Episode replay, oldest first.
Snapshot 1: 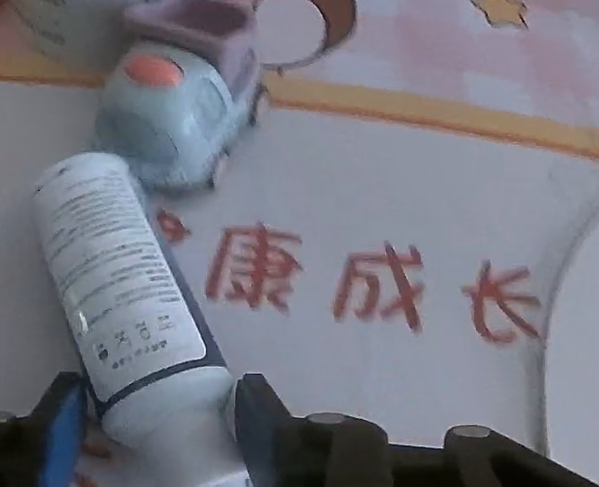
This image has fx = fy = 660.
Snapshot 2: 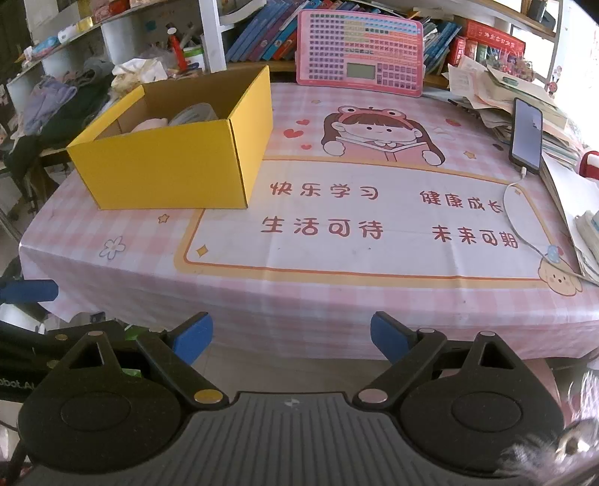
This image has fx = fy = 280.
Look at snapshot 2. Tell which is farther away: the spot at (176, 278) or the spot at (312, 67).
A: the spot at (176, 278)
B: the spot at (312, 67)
B

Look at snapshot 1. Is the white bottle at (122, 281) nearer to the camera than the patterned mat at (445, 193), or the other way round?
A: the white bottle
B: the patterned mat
A

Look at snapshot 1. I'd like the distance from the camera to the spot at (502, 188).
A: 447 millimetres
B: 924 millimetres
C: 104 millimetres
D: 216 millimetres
D

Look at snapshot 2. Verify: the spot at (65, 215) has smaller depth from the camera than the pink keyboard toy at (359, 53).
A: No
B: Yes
B

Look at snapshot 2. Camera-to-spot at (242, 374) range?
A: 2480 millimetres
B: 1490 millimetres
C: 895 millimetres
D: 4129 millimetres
C

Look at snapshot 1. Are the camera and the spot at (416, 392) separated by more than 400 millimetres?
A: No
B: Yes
A

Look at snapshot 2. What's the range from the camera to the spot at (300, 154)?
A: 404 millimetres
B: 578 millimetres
A

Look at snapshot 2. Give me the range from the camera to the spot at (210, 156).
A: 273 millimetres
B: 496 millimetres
A

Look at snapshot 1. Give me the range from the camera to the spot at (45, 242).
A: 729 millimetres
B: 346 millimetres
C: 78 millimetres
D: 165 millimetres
D

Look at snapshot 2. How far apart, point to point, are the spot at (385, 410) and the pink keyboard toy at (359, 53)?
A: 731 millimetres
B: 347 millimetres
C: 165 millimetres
A

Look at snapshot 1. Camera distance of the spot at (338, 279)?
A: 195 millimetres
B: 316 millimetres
A

